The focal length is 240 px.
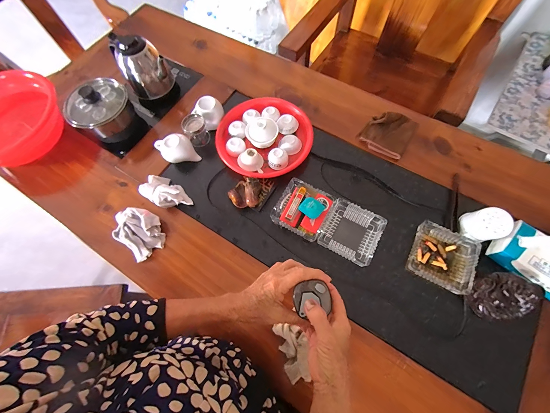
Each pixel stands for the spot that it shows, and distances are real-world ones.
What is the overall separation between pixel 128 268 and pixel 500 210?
0.81m

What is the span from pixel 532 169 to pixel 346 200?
44.3cm

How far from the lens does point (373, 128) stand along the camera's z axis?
649mm

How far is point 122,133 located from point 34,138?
20.2 centimetres

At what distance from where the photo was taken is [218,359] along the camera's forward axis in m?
0.38

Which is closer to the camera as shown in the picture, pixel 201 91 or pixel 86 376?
pixel 86 376

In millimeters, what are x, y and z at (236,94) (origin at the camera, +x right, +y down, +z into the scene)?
(-120, -350, 754)

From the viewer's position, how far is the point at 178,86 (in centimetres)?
79.4

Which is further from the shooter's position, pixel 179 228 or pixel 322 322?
pixel 179 228

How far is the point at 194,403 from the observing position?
0.877 feet

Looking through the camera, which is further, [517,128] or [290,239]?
[517,128]

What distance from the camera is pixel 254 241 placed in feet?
1.89

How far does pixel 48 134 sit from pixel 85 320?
0.62m

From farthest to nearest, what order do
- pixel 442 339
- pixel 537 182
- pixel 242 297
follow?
pixel 537 182 → pixel 442 339 → pixel 242 297

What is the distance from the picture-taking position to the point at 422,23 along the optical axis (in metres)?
1.04

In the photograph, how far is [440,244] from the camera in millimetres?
541

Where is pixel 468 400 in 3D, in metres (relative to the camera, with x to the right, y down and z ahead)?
(0.349, 0.350, 0.435)

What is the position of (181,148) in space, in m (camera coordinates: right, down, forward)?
(-0.241, -0.151, 0.622)

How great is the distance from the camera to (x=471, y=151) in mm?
623

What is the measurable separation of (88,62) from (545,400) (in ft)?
4.89

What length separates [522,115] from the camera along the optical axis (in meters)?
0.86

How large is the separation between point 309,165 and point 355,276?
30.0 cm

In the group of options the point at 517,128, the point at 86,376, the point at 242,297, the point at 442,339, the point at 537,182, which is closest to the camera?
the point at 86,376
